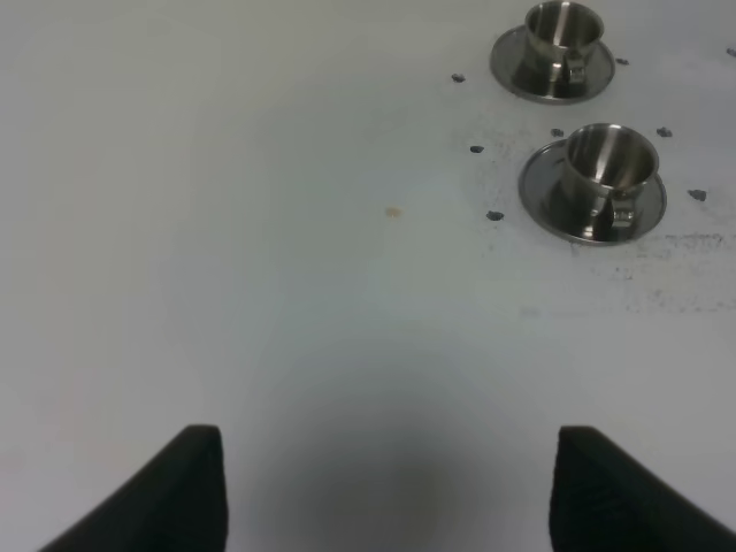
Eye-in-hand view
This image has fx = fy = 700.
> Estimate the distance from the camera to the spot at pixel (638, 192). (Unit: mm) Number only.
438
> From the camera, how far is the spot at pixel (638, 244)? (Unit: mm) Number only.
455
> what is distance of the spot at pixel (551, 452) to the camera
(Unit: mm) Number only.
377
